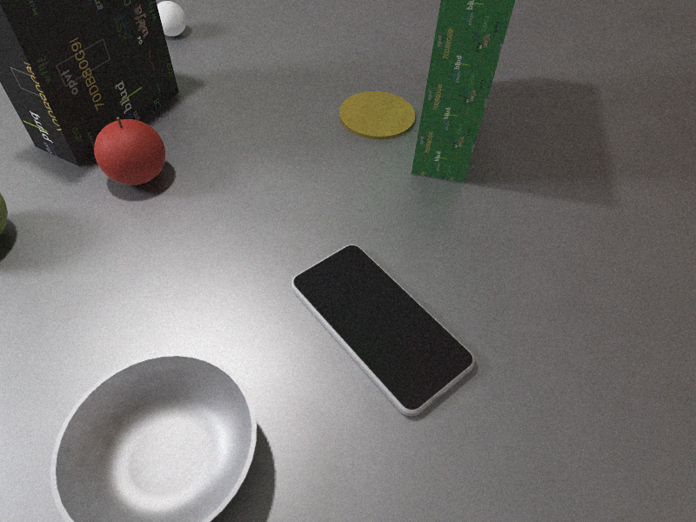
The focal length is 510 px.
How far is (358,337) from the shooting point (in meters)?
0.40

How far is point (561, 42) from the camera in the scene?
0.72 m

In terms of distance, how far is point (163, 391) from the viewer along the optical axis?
14.29 inches

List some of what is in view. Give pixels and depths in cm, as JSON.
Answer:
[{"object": "bowl", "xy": [155, 443], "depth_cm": 34.7}, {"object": "ball", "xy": [171, 17], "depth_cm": 66.5}, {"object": "phone", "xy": [384, 329], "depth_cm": 40.5}, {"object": "coaster", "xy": [377, 115], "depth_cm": 59.2}]

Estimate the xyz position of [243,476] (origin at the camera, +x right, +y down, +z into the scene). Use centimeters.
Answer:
(-6.3, 13.0, 30.7)

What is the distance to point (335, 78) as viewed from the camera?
2.114 feet

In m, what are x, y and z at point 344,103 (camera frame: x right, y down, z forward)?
(-0.005, -0.187, 0.605)

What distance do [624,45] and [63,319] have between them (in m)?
0.78

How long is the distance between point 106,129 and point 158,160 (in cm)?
5.3

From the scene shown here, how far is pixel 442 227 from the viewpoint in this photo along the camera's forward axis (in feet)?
1.60

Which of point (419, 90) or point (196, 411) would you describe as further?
point (419, 90)

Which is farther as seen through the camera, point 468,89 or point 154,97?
point 154,97

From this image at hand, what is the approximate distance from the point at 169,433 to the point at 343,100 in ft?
1.40

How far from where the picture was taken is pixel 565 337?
0.42 meters

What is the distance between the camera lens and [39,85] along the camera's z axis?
0.45 metres

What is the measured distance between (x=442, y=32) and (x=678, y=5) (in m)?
0.64

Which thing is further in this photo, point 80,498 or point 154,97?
point 154,97

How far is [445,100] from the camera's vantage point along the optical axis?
0.46 metres
